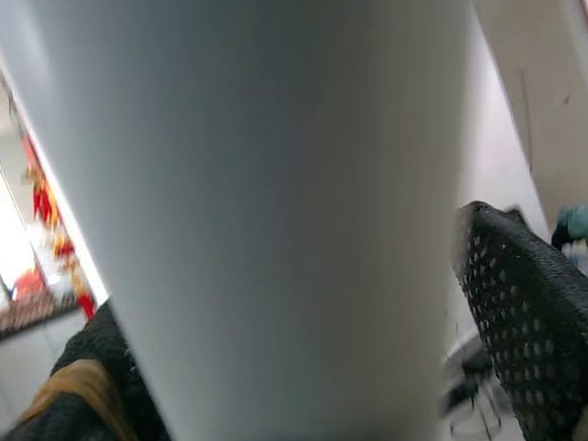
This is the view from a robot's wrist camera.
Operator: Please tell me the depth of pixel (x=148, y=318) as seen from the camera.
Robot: 6.7 cm or so.
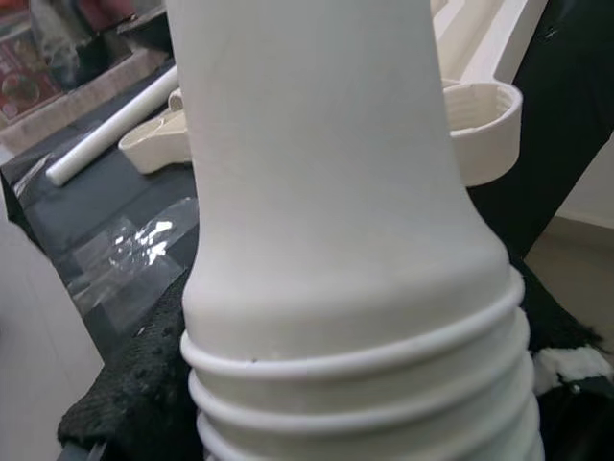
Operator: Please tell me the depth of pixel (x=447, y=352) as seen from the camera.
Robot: 5.8 cm or so.
